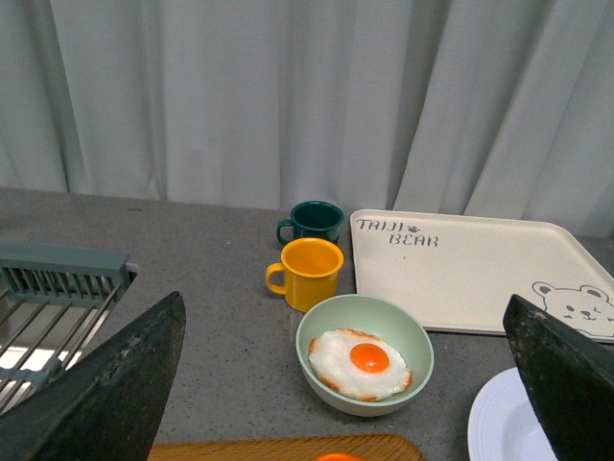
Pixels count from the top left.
Operator: How far does the spot at pixel [600, 363] lie from the point of view of this shot?
Robot: 72 millimeters
Operator: Find the distance between the spot at pixel [84, 396] and the spot at pixel [420, 171].
Robot: 631 millimeters
Operator: Range to the spot at pixel [420, 171]?
Robot: 637 millimeters
Operator: hey which is further back, the spot at pixel [62, 258] or the spot at pixel [84, 396]
Robot: the spot at pixel [62, 258]
Operator: Find the distance between the spot at pixel [600, 363] and the spot at pixel [79, 243].
Robot: 663 millimeters
Operator: I want to know how far the spot at pixel [436, 58] is from the camera.
Robot: 537 millimeters
Operator: How far off is the spot at pixel [437, 195] from the spot at pixel [436, 58]?
Robot: 225 millimeters
Operator: Camera-to-spot at pixel [79, 243] range?
Robot: 593 millimeters
